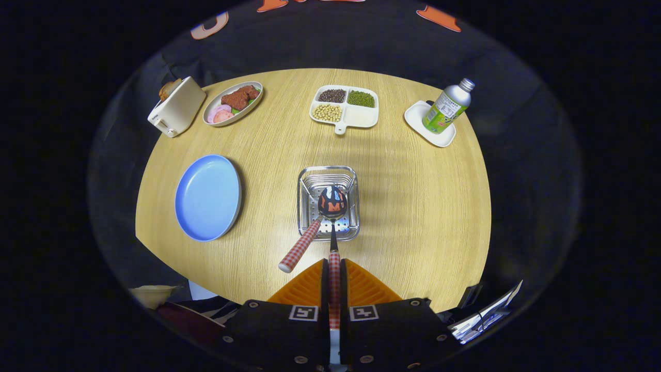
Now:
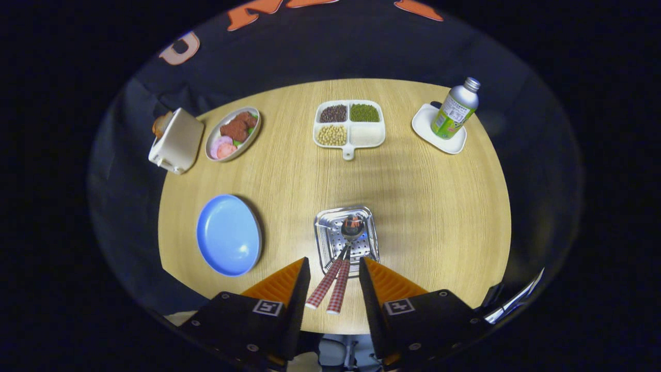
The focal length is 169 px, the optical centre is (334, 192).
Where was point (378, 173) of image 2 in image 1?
[365, 152]
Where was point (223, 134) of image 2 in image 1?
[223, 103]
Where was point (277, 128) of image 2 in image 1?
[276, 102]
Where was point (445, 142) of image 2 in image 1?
[434, 136]
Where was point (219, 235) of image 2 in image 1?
[198, 195]
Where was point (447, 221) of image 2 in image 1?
[427, 206]
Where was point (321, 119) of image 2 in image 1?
[320, 98]
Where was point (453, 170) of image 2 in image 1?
[438, 161]
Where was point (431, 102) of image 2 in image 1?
[427, 101]
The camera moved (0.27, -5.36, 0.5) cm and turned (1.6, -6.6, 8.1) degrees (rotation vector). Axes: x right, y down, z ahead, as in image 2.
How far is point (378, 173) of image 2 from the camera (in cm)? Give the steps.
Same point in image 1: (365, 152)
Lens distortion: too large to triangulate
Depth by eye: about 31.9 cm
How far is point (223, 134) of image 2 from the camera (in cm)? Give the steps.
Same point in image 1: (223, 103)
Lens distortion: too large to triangulate
Depth by eye: about 39.8 cm
